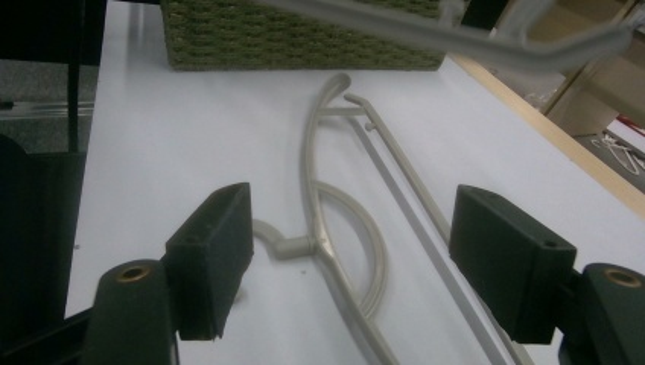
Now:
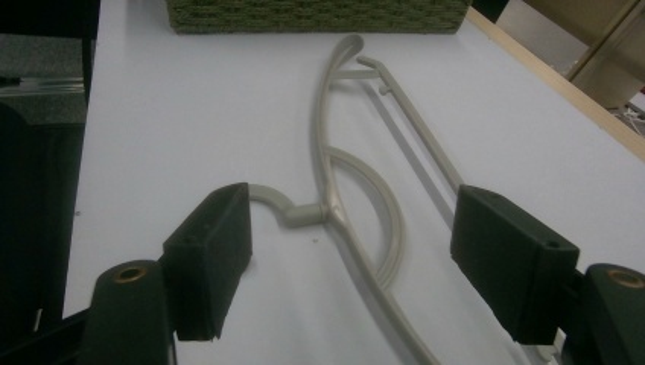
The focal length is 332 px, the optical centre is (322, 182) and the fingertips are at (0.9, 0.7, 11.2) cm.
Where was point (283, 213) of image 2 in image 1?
[274, 246]
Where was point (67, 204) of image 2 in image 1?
[66, 236]
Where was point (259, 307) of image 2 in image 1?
[249, 338]
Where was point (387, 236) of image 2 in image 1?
[371, 268]
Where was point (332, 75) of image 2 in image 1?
[320, 111]
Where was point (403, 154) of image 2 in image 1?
[388, 188]
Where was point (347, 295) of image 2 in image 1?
[333, 325]
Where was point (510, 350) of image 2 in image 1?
out of view
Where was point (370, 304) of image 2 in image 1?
[355, 334]
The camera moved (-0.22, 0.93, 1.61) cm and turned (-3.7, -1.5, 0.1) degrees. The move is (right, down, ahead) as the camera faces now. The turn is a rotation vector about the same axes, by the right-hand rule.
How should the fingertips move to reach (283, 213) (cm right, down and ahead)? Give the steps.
Same point in image 1: (274, 246)
Lens distortion: small
With the camera's turn undone = (274, 246) rotated by (3.7, 1.5, -0.1) degrees = (283, 224)
Disparity in y = 224 - 213 = 11 px
Pixels from centre = 224 - 182 = 42 px
Depth = (focal length * move down - pixels from centre * move ahead) / disparity = (332 * 0.93 - 42 * 1.61) / 11 = (308.76 - 67.62) / 11 = 241.14 / 11 = 21.9 cm
Right of the camera = (x - centre x) * depth / focal length = (283 - 322) * 21.9 / 332 = -2.6 cm
Down from the camera = (y - centre y) * depth / focal length = (213 - 182) * 21.9 / 332 = 2.0 cm
Offset = (right, down, depth) - fingertips = (-2.6, 2.0, 21.9) - (0.9, 0.7, 11.2) = (-3.5, 1.3, 10.7) cm
Between the fingers? no
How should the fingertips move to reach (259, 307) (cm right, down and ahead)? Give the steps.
Same point in image 1: (249, 338)
Lens distortion: small
With the camera's turn undone = (249, 338) rotated by (3.7, 1.5, -0.1) degrees = (260, 312)
Disparity in y = 312 - 307 = 5 px, too small to triangulate
Depth ≈ 18.4 cm
Right of the camera = (x - centre x) * depth / focal length = (259 - 322) * 18.4 / 332 = -3.5 cm
Down from the camera = (y - centre y) * depth / focal length = (307 - 182) * 18.4 / 332 = 6.9 cm
Offset = (right, down, depth) - fingertips = (-3.5, 6.9, 18.4) - (0.9, 0.7, 11.2) = (-4.4, 6.2, 7.2) cm
Between the fingers? no
